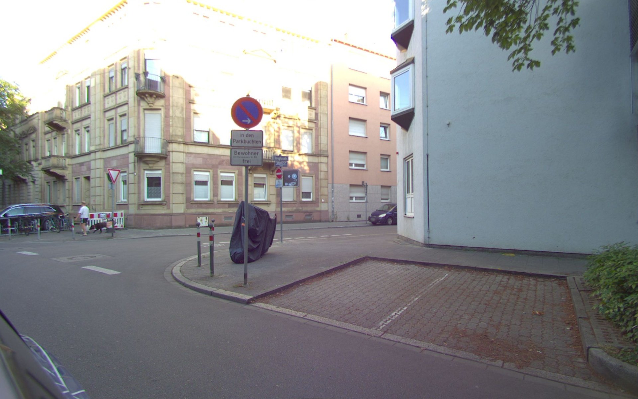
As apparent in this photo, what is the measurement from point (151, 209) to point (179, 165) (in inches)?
118

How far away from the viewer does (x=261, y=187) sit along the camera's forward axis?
24960mm

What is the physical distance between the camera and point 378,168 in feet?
95.2

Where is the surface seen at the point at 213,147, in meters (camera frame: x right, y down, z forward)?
(-6.45, -3.20, 21.30)

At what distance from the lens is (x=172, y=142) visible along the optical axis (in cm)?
1988

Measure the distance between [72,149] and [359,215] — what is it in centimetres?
2310

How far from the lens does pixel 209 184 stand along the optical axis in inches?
840

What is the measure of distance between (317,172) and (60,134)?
20921 millimetres

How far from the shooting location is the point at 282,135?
24.3 meters

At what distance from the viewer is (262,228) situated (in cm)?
886

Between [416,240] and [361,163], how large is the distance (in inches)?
706

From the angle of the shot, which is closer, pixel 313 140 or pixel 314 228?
pixel 314 228

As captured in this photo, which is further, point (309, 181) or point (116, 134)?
point (309, 181)

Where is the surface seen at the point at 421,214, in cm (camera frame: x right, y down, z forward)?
(335, 49, 1034)

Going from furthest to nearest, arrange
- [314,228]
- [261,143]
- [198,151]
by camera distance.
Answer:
[314,228] > [198,151] > [261,143]

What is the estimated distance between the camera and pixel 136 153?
19740mm

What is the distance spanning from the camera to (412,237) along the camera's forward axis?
11325mm

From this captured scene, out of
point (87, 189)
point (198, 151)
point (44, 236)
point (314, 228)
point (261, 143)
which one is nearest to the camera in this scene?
point (261, 143)

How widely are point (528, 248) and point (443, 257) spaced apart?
7.46 feet

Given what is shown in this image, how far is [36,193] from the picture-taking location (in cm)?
2977

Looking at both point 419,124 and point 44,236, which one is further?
point 44,236

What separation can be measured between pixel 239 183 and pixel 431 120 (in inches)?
593

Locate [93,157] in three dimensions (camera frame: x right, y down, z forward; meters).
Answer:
(-15.36, -2.73, 23.05)
